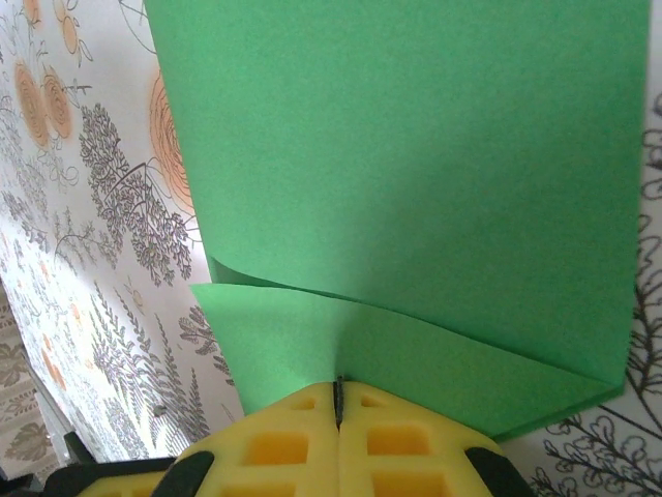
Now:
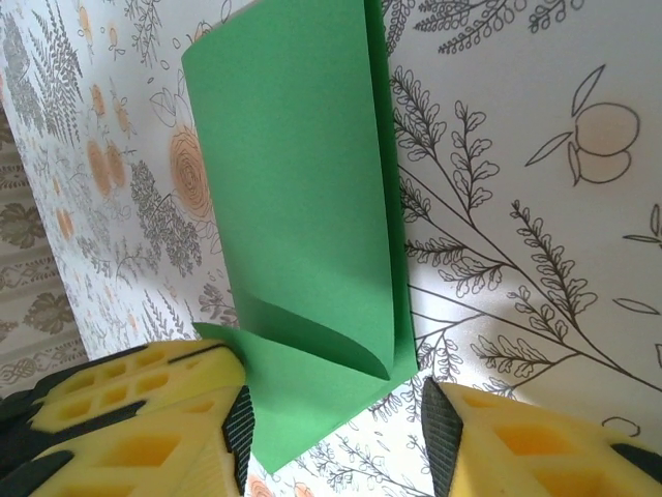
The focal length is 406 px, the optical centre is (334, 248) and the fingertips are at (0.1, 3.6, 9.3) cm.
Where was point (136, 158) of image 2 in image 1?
[89, 100]
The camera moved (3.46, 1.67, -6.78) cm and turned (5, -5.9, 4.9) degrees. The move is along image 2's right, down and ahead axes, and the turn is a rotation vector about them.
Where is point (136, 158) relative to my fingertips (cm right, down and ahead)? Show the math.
In image 1: (89, 100)
Lens distortion: small
With the camera's turn undone = (89, 100) rotated by (-5, 5.9, -4.9) degrees = (139, 164)
Shift in y = 164 − 158 = 6 px, too small to triangulate
Estimated depth ≈ 22.8 cm
Right of the camera ≈ -11.3 cm
Down from the camera ≈ -5.1 cm
Offset = (right, down, depth) − fingertips = (-11.3, -5.1, 22.8) − (0.1, 3.6, 9.3) = (-11.4, -8.7, 13.5) cm
Between the fingers? no
